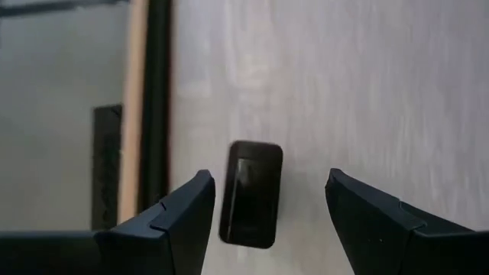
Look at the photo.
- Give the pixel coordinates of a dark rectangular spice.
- (251,194)
